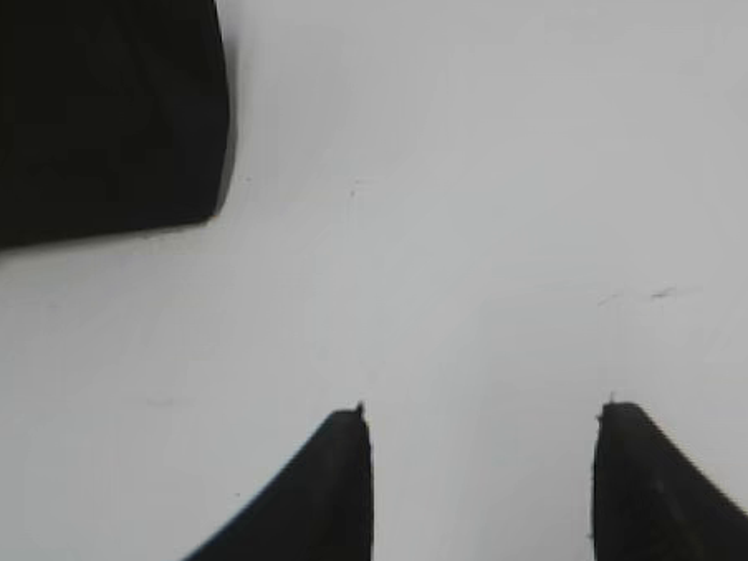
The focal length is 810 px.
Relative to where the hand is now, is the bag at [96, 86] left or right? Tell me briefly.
Left, as far as I can tell.
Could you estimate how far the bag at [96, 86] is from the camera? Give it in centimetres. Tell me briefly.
Somewhere near 34.5 cm.
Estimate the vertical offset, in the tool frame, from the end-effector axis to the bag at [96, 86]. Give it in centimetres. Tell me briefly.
1.4 cm up relative to the gripper axis.
